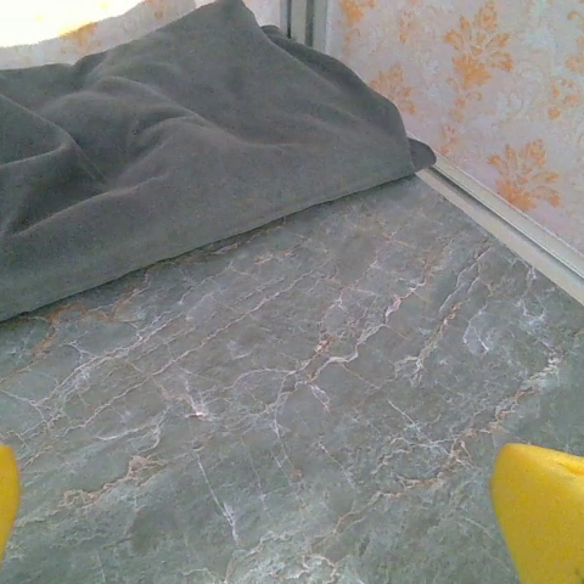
The remaining forward travel before the fingers are even with the folded dark grey t-shirt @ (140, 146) is 7.3 inches.
The lateral offset of the folded dark grey t-shirt from the gripper fingertips is 2.4 inches to the left.
The left/right gap between the gripper fingers and the metal frame rail measures 5.8 inches to the right.
The forward offset of the metal frame rail from the gripper's fingertips along the approach axis is 6.3 inches.
